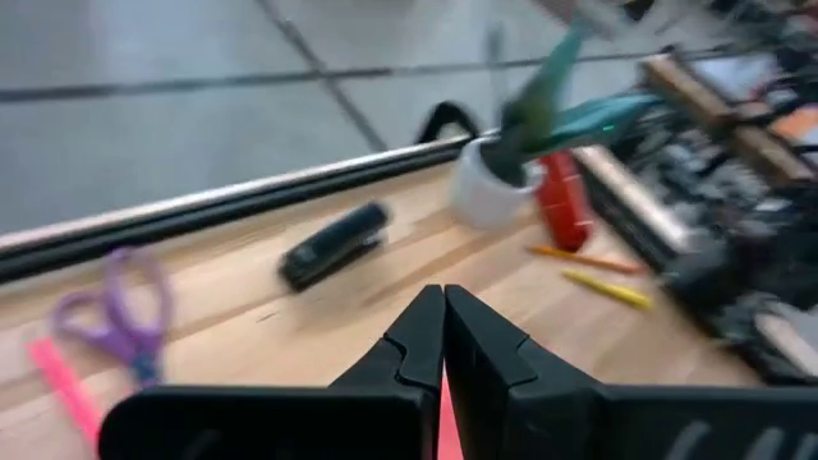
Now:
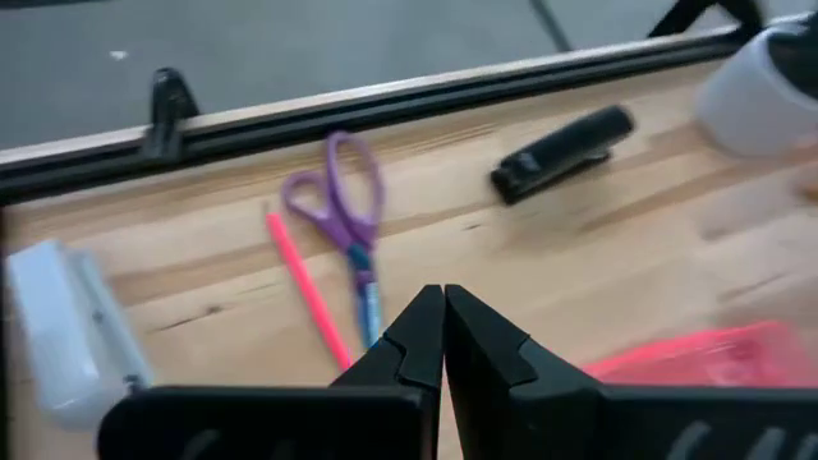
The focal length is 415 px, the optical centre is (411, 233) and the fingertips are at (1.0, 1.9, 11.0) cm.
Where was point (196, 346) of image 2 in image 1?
out of view
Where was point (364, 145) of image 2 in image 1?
[149, 258]
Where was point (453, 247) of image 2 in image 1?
[247, 339]
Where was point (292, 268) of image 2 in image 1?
[63, 393]
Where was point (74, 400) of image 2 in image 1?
out of view
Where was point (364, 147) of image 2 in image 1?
[149, 260]
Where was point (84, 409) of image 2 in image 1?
out of view
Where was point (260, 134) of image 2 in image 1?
[34, 258]
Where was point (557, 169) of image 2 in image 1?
[333, 257]
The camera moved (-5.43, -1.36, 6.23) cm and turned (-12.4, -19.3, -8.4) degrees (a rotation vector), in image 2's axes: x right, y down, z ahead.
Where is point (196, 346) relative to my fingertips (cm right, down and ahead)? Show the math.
Match in image 1: out of view, so can't triangulate
Depth by eye ≈ 27.2 cm
Right of the camera ≈ -14.3 cm
Down from the camera ≈ 7.5 cm
From the fingertips = (right, down, depth) − fingertips = (-14.3, 7.5, 27.2) − (1.0, 1.9, 11.0) = (-15.3, 5.6, 16.2) cm
Is that point where the fingertips would close? no
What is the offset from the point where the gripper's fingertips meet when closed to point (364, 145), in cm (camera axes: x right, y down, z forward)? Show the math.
Match in image 1: (149, 258)
Lens distortion: too large to triangulate
Depth by eye ≈ 34.5 cm
Right of the camera = (x − centre x) × depth / focal length = (364 − 411) × 34.5 / 415 = -3.9 cm
Down from the camera = (y − centre y) × depth / focal length = (145 − 233) × 34.5 / 415 = -7.3 cm
From the fingertips = (right, down, depth) − fingertips = (-3.9, -7.3, 34.5) − (1.0, 1.9, 11.0) = (-4.9, -9.2, 23.5) cm
Is that point where the fingertips would close? no
